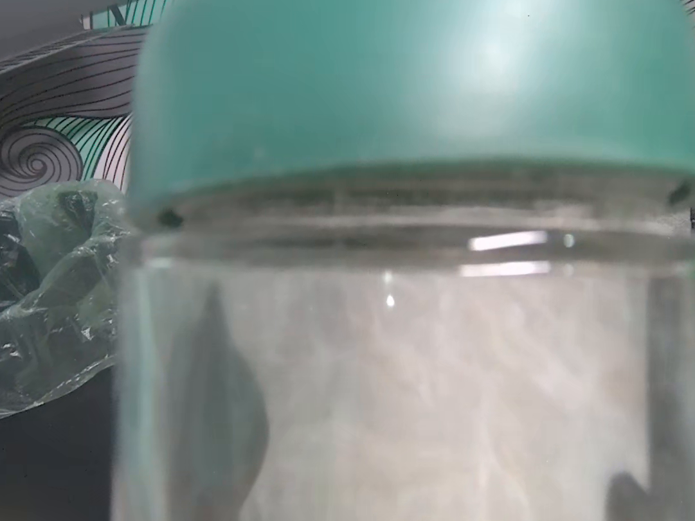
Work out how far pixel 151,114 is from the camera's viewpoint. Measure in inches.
3 inches, roughly.

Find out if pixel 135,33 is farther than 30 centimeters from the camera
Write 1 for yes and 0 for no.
1

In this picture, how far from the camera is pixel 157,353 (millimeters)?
The camera is 86 millimeters from pixel 157,353.

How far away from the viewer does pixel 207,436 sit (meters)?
Close to 0.07 meters.

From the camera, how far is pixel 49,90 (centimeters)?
It's 60 centimeters away.

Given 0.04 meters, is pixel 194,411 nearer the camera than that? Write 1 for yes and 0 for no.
0

